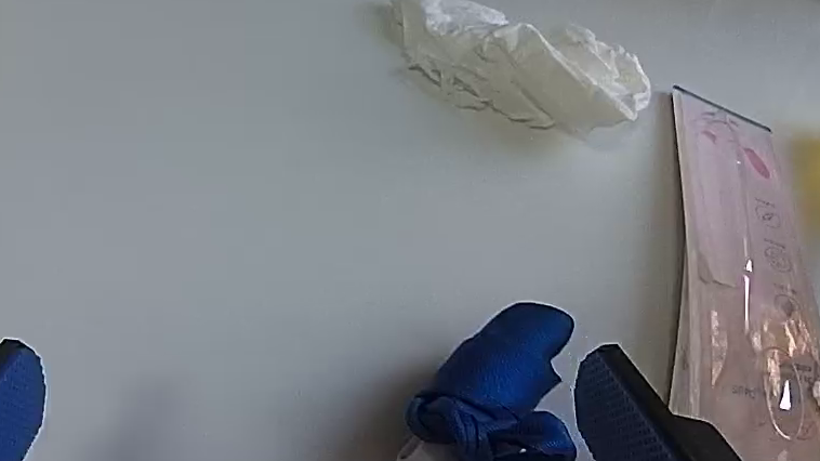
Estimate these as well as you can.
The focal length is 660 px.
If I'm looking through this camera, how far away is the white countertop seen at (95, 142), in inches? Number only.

8.6

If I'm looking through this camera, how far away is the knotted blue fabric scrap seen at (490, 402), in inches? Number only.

5.3

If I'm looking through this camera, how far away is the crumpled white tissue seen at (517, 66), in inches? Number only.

9.0

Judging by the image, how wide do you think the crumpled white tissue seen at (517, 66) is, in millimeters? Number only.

37

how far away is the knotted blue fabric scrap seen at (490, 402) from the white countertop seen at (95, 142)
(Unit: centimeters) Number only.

15.2

